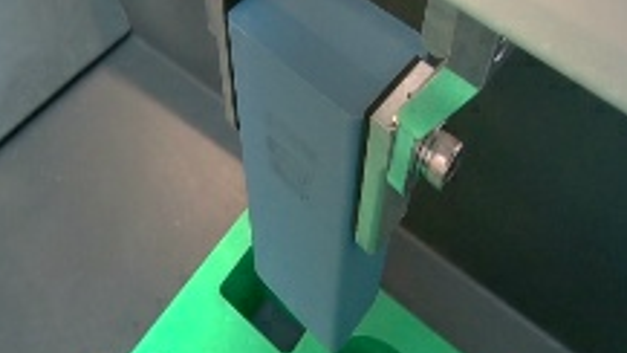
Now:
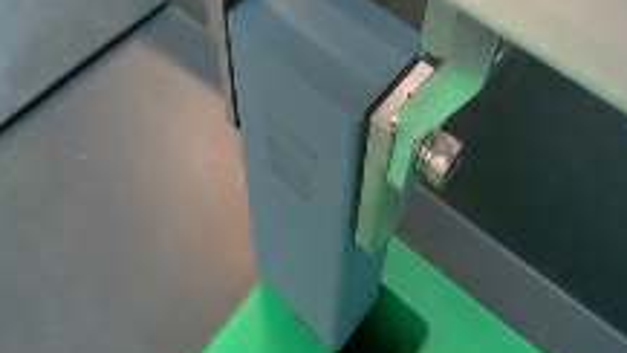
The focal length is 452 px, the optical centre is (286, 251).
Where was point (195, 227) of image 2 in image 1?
[152, 230]
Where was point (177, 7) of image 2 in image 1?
[140, 38]
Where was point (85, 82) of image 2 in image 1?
[58, 110]
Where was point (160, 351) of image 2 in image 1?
[123, 334]
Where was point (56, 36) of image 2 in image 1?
[31, 71]
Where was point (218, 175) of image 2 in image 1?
[172, 184]
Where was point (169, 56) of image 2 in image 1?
[131, 82]
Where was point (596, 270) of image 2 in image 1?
[474, 243]
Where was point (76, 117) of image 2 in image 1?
[51, 141]
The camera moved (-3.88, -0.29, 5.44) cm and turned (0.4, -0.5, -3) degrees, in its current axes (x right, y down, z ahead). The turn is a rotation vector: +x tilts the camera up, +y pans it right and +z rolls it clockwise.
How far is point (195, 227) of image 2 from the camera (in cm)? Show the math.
In image 1: (152, 230)
Lens distortion: small
Without the rotation = (152, 230) rotated by (-0.4, 0.5, 3) degrees = (158, 226)
Parallax in x = 158 − 195 = -37 px
Pixels from centre = 158 − 286 = -128 px
Depth = (focal length × move right − pixels from centre × move ahead) ÷ parallax = (452 × (-3.88) − (-128) × 5.44) ÷ (-37) = (-1753.76 − (-696.32)) ÷ (-37) = -1057.44 ÷ (-37) = 28.6 cm
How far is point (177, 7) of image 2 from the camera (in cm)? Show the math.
In image 1: (140, 38)
Lens distortion: small, but non-square pixels can throw off triangulation
Depth by eye ≈ 40.0 cm
